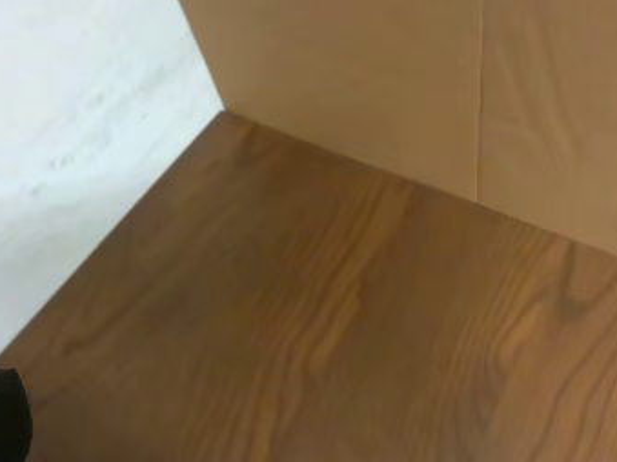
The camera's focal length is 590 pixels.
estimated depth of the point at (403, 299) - 0.672 m
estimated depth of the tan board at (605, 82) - 0.469 m
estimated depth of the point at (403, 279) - 0.685 m
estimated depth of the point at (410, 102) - 0.640 m
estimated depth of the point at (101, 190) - 0.777 m
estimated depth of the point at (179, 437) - 0.640 m
